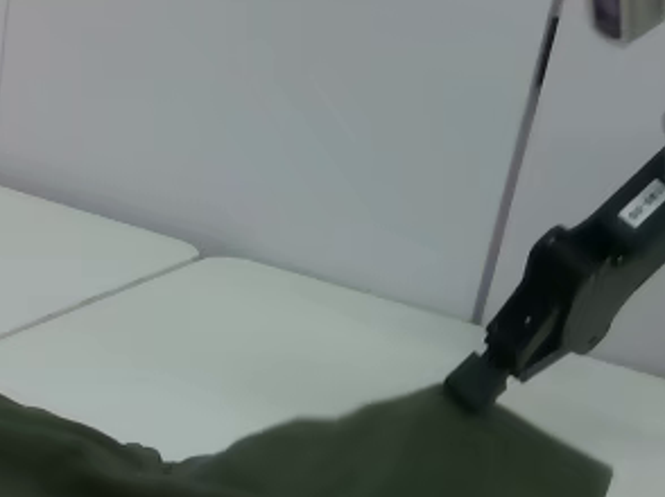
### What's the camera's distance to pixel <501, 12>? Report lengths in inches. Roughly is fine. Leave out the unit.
32

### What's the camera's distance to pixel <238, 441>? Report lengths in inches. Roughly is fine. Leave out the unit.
24

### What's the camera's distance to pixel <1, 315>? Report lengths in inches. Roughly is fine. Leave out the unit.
27

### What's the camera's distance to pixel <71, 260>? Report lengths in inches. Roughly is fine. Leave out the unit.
32

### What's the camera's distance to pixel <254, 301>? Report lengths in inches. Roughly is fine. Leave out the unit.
32

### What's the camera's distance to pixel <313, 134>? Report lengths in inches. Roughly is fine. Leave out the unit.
34

